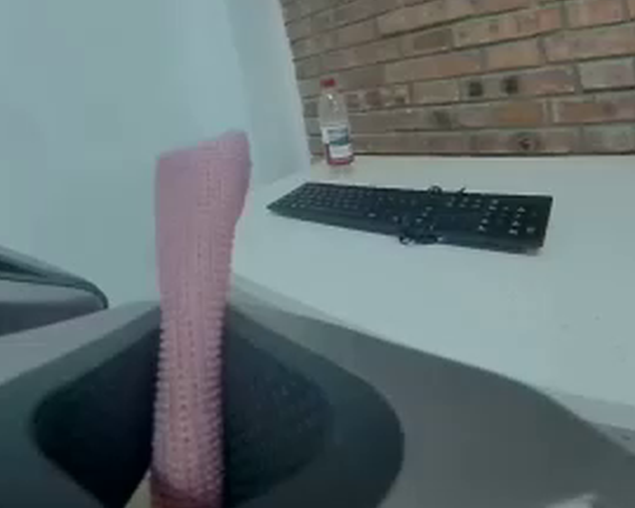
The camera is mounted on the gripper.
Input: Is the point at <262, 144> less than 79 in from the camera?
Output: Yes
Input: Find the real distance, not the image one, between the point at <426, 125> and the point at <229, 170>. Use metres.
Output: 0.849 m
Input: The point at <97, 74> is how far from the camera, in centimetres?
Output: 65.6 cm
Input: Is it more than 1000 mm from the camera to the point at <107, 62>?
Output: No
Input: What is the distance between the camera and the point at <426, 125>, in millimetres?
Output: 845 mm
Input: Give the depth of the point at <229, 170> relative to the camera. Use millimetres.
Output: 98 mm
